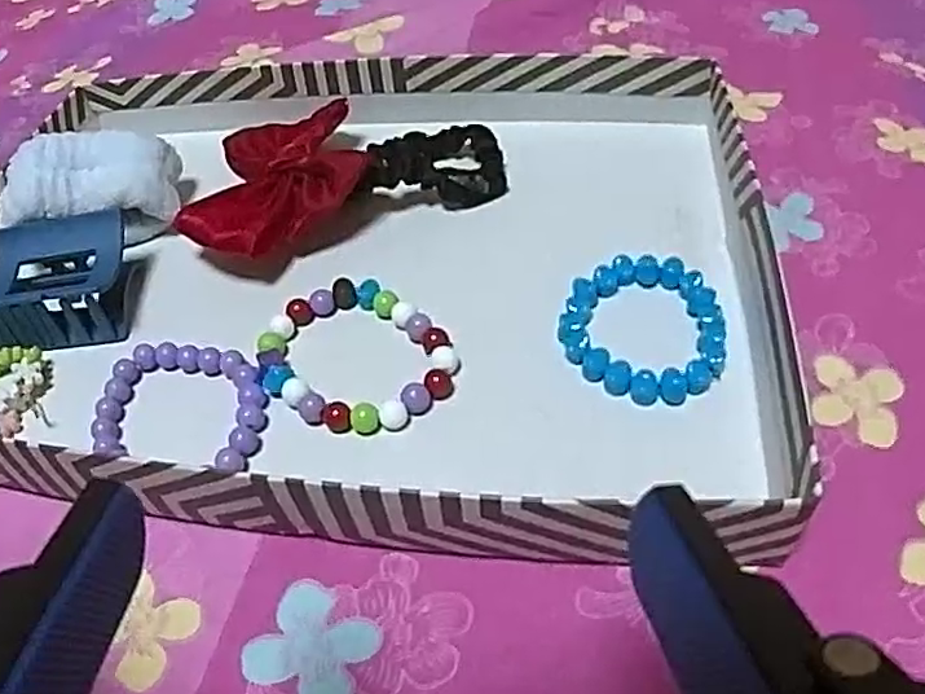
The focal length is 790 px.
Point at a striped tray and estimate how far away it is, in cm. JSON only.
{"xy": [454, 522], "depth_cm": 20.1}
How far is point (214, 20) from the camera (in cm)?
54.0
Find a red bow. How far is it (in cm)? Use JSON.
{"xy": [289, 172], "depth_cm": 33.7}
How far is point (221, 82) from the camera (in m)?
0.390
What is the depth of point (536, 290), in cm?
29.2
